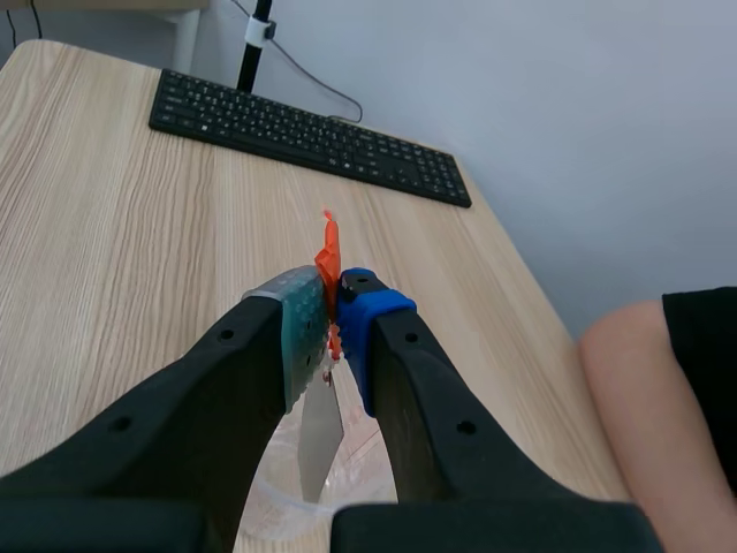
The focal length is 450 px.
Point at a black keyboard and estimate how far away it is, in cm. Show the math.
Location: (309, 137)
Endpoints: (155, 98), (460, 178)
Apparent size = √((460 − 155)² + (178 − 98)²) = 315 px
Actual size ≈ 40.8 cm
Distance = focal length × actual size ÷ apparent size = 450 × 40.8 ÷ 315 = 58.3 cm
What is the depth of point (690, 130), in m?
0.594
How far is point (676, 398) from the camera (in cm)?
40.1
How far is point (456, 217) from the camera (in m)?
0.608
